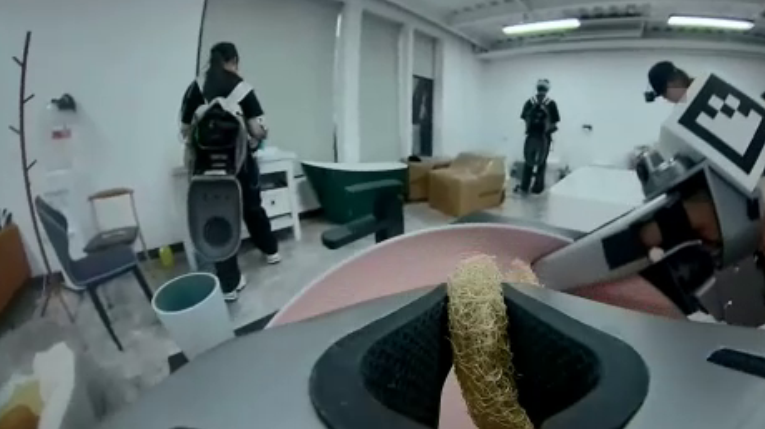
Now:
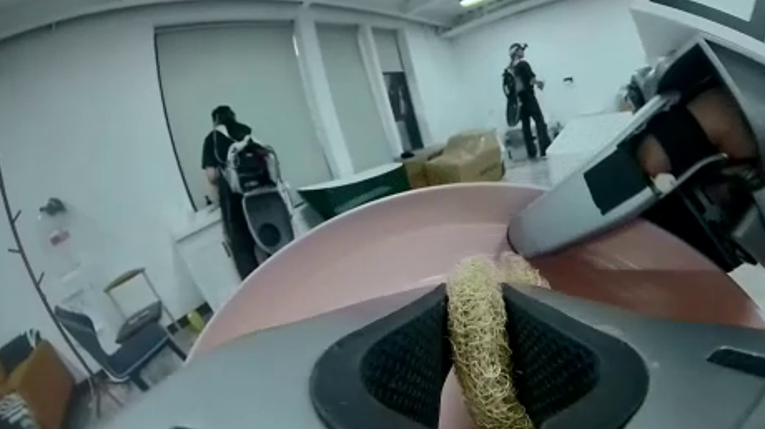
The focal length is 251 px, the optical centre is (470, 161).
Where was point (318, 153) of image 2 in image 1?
[329, 134]
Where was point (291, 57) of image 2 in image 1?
[331, 36]
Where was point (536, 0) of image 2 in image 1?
[575, 45]
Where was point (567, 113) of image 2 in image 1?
[578, 159]
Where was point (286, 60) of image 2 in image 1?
[326, 38]
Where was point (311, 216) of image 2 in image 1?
[306, 191]
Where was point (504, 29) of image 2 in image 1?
[538, 63]
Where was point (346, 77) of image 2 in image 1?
[377, 69]
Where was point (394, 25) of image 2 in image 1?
[436, 34]
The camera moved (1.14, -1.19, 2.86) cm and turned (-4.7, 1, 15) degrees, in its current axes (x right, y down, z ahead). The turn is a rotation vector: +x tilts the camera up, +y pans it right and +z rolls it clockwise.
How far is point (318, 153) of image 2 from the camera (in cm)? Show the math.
In image 1: (329, 134)
Lens distortion: too large to triangulate
Estimated depth ~ 274.9 cm
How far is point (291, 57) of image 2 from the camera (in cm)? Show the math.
In image 1: (331, 36)
Lens distortion: too large to triangulate
Estimated depth ~ 250.7 cm
